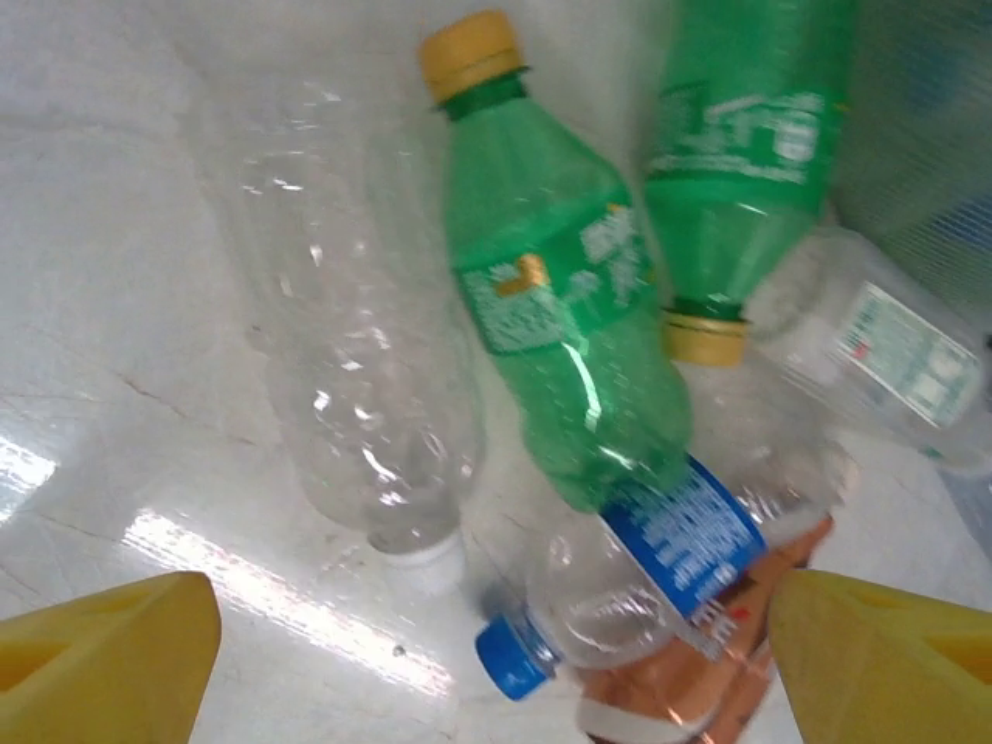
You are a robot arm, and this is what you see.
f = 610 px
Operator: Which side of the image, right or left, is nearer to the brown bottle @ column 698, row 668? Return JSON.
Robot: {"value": "right"}
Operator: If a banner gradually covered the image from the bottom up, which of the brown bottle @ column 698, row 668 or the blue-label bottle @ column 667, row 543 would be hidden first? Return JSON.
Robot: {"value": "the brown bottle"}
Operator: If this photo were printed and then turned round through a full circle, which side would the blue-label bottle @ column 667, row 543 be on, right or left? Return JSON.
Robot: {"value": "right"}
